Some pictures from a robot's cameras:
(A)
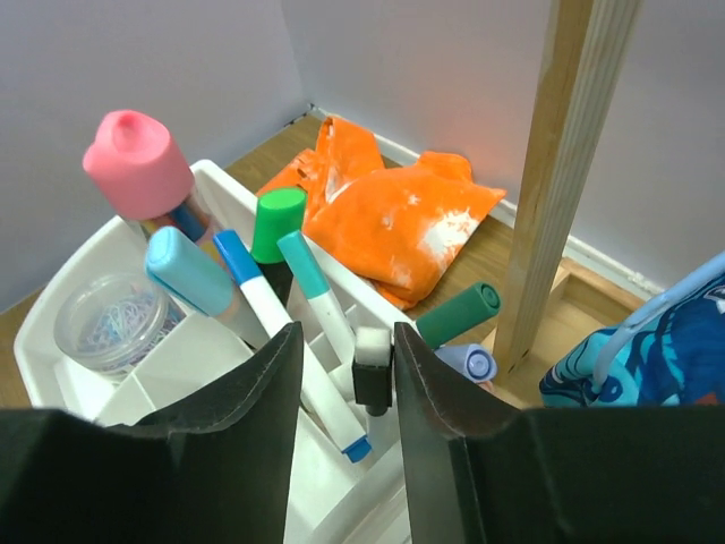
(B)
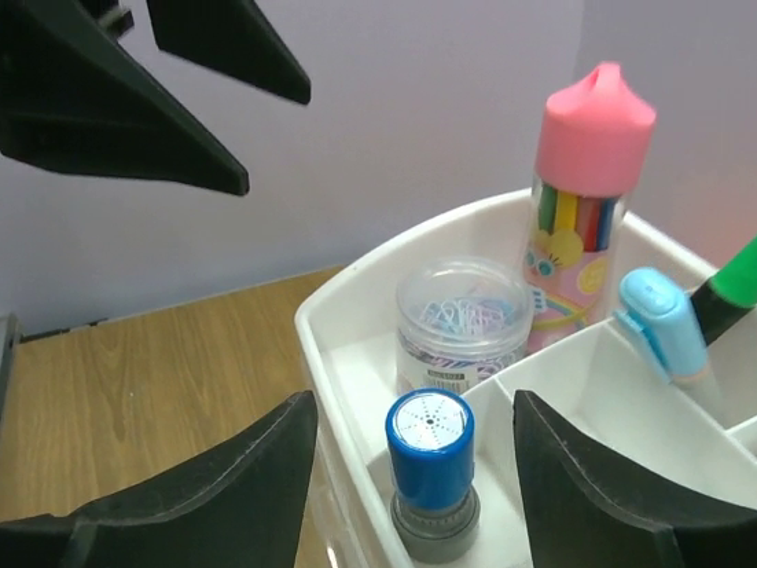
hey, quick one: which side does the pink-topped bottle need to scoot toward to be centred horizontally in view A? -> right
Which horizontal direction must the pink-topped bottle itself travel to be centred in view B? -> left
